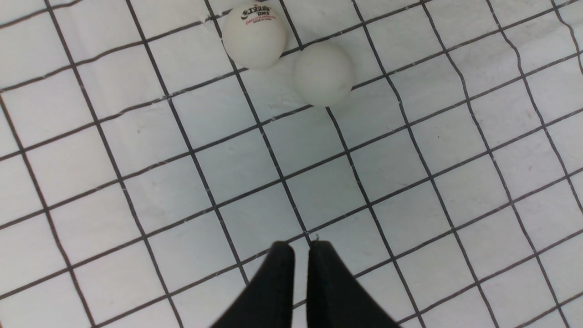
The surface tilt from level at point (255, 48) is 60 deg.
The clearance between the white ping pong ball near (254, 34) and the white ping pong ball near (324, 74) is 1cm.
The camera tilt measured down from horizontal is 81 deg.
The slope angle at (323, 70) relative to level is 20 deg.
